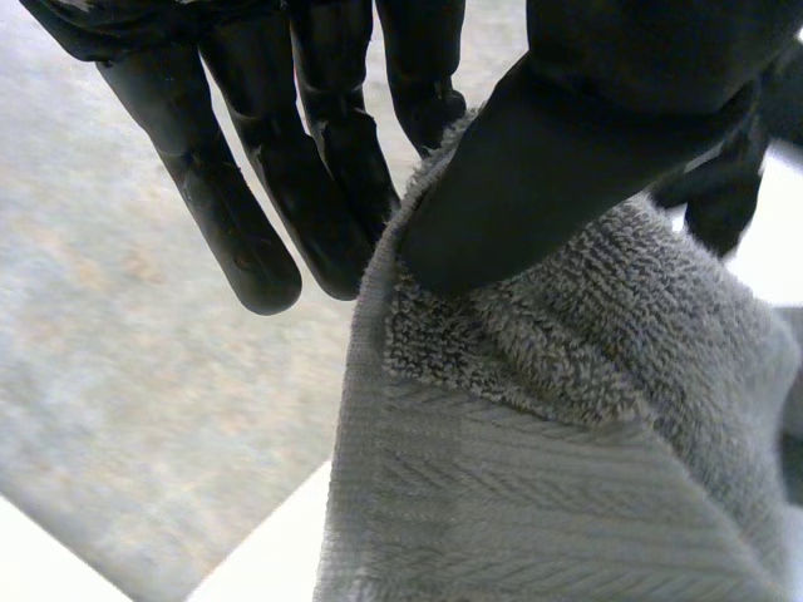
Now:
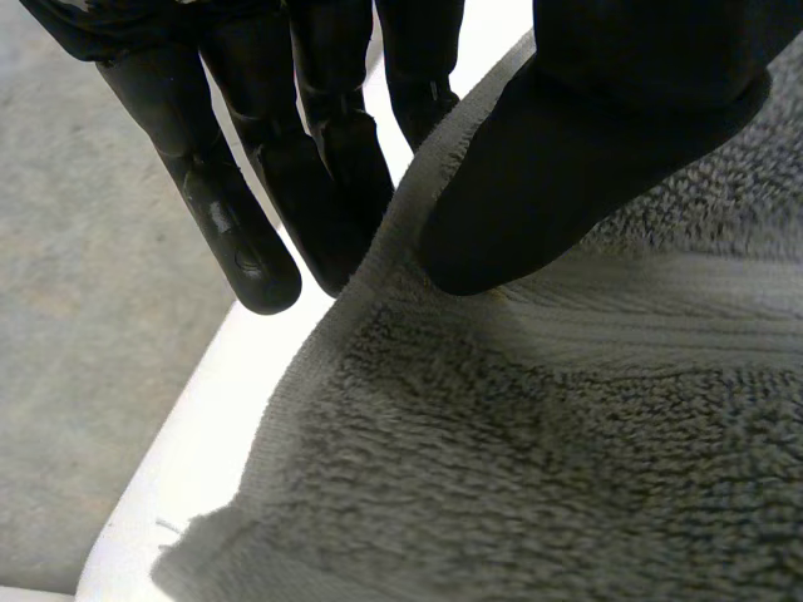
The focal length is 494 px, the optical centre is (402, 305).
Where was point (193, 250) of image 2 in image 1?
[321, 412]
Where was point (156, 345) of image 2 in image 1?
[276, 469]
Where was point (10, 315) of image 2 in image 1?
[205, 427]
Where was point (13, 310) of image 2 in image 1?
[207, 424]
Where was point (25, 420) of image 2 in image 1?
[187, 495]
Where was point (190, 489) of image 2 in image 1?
[266, 585]
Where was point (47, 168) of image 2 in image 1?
[256, 346]
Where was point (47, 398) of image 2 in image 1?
[203, 484]
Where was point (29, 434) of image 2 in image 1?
[185, 504]
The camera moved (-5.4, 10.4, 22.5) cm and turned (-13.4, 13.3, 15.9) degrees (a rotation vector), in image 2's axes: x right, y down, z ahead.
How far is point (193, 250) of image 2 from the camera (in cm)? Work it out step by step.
In image 1: (321, 412)
Lens distortion: small
With the camera's turn undone = (321, 412) rotated by (13.4, -13.3, -15.9) degrees = (220, 334)
Shift in y = 334 - 250 = 84 px
Pixels from centre = 334 - 305 = 29 px
Depth = (focal length * move down - pixels from centre * move ahead) / shift = (494 * 10.4 - 29 * 22.5) / 84 = (5137.6 - 652.5) / 84 = 4485.1 / 84 = 53.4 cm
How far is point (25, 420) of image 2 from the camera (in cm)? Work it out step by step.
In image 1: (187, 495)
Lens distortion: small
With the camera's turn undone = (187, 495) rotated by (13.4, -13.3, -15.9) degrees = (109, 456)
Shift in x = 109 - 25 = 84 px
Pixels from centre = 109 - 402 = -293 px
Depth = (focal length * move right - pixels from centre * move ahead) / shift = (494 * (-5.4) - (-293) * 22.5) / 84 = (-2667.6 - (-6592.5)) / 84 = 3924.9 / 84 = 46.7 cm
